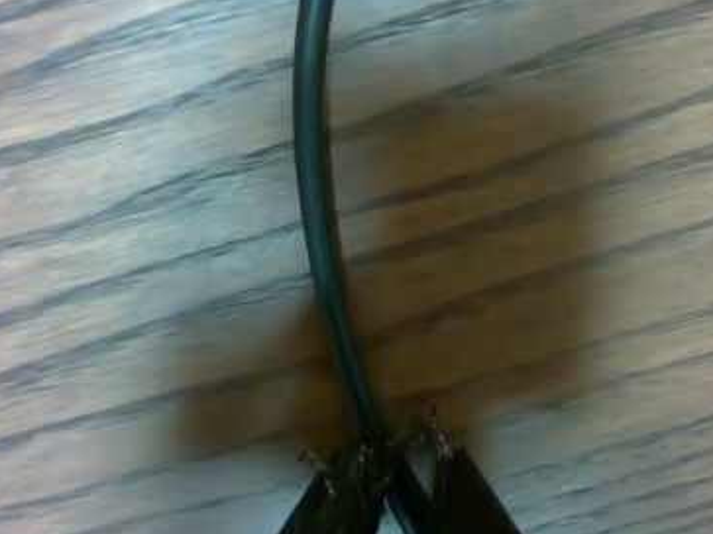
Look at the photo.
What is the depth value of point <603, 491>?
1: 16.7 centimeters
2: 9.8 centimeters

2

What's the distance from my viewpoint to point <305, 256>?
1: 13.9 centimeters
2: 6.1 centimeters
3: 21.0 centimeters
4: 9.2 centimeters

4

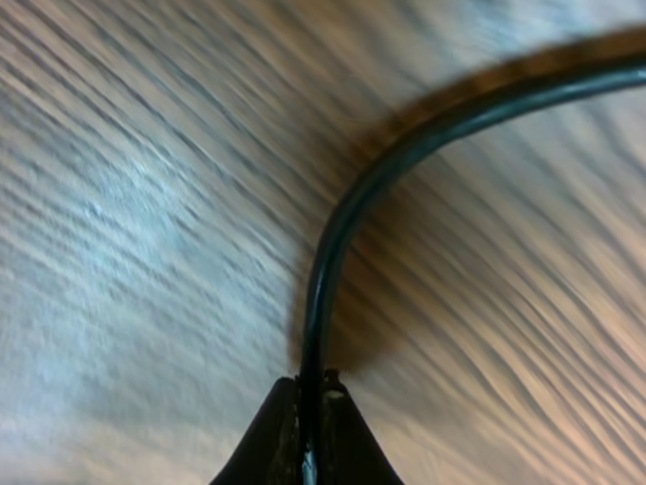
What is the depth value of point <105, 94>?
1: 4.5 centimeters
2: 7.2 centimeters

2

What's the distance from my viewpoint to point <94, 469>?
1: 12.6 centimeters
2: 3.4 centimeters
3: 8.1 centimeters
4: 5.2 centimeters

1

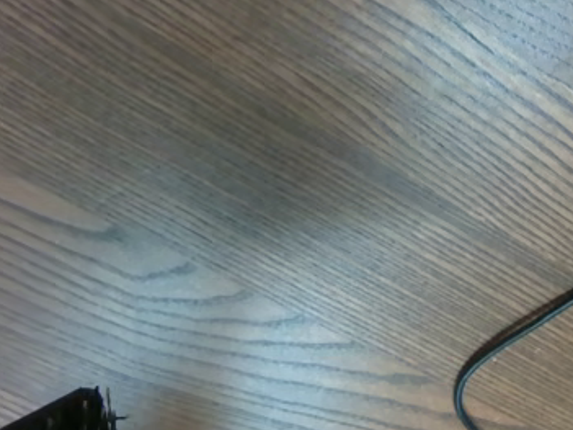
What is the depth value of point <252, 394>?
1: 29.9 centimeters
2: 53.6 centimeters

1

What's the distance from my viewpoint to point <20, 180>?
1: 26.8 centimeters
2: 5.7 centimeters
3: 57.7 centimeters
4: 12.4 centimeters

1

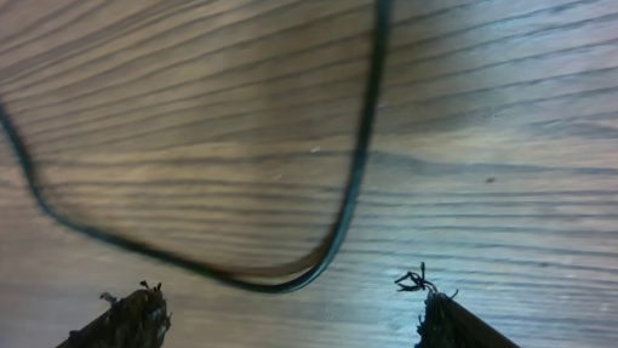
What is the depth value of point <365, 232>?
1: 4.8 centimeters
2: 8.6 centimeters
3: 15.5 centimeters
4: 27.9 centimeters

3

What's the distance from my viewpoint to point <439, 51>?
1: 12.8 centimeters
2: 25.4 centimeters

1

